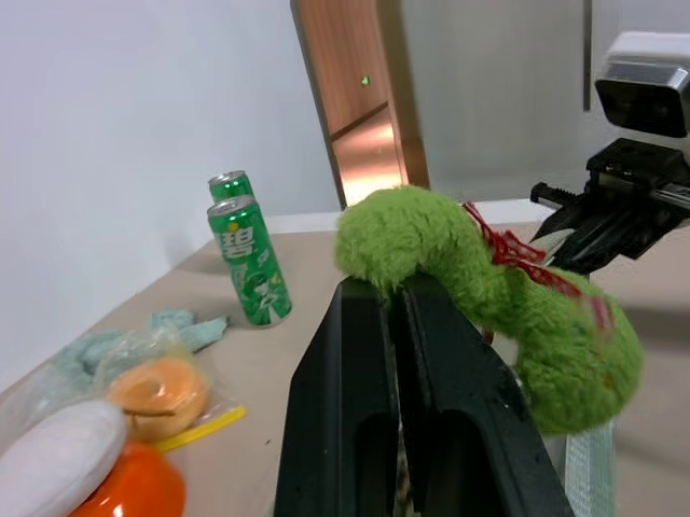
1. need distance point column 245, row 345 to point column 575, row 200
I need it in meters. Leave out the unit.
0.355
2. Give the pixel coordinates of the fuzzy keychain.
column 474, row 283
